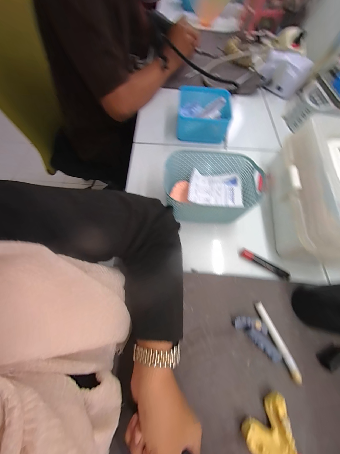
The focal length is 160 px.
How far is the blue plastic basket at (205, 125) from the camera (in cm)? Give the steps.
Edges: (203, 87), (203, 143)
Real size across the line of sight ~ 14.7 cm
Size in pixels = 143 - 87 = 56 px
Distance = focal length * real size / size in pixels = 160 * 14.7 / 56 = 42.0 cm
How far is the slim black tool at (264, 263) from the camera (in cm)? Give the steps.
Edges: (239, 251), (290, 278)
Real size across the line of sight ~ 10.6 cm
Size in pixels = sqrt((290 - 239)**2 + (278 - 251)**2) = 58 px
Distance = focal length * real size / size in pixels = 160 * 10.6 / 58 = 29.2 cm
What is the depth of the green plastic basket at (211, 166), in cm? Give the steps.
Edges: (164, 186), (262, 186)
Real size across the line of sight ~ 19.6 cm
Size in pixels = 262 - 164 = 98 px
Distance = focal length * real size / size in pixels = 160 * 19.6 / 98 = 32.0 cm
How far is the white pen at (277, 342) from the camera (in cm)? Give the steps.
Edges: (257, 302), (301, 384)
Real size across the line of sight ~ 14.4 cm
Size in pixels = sqrt((301 - 257)**2 + (384 - 302)**2) = 93 px
Distance = focal length * real size / size in pixels = 160 * 14.4 / 93 = 24.8 cm
